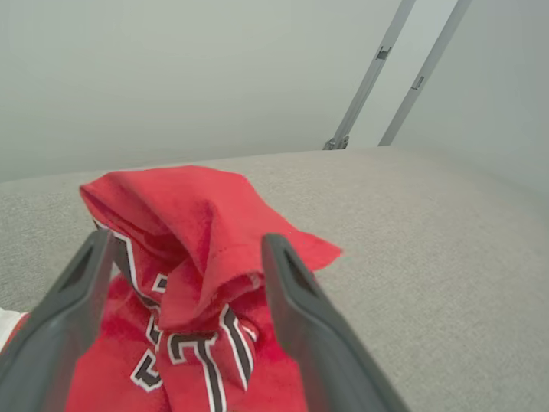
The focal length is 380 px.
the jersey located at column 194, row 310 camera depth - 16.9 cm
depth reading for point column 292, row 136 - 115.1 cm
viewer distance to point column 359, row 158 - 71.7 cm
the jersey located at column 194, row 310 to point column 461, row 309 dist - 32.7 cm
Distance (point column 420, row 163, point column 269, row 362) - 68.4 cm
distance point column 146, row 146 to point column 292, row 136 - 50.3 cm
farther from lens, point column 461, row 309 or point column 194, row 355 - point column 461, row 309
